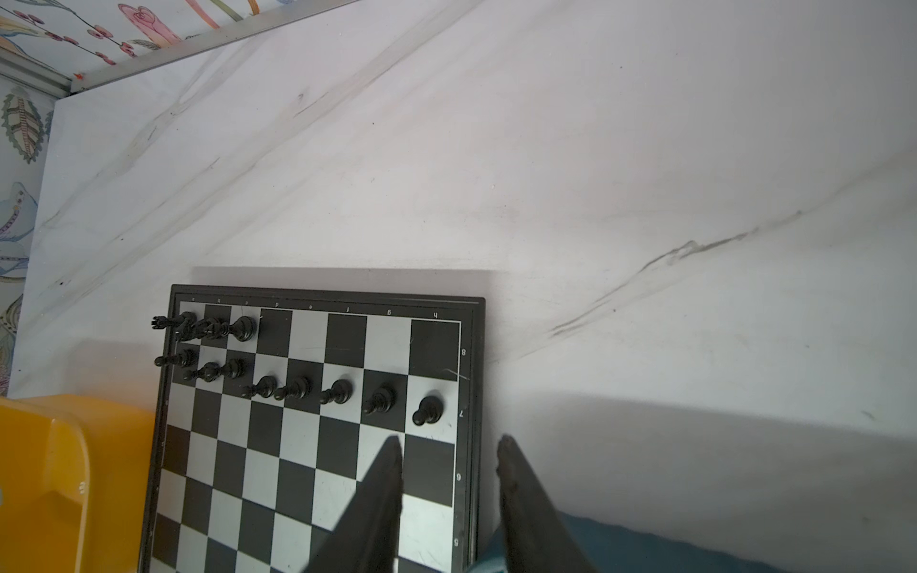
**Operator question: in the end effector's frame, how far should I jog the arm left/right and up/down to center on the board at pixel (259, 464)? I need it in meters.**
0.146 left, 0.155 down

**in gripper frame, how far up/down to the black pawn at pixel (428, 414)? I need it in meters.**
0.071 down

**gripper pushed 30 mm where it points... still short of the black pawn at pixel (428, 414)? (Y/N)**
Y

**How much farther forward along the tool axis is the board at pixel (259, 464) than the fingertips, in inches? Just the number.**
4.0

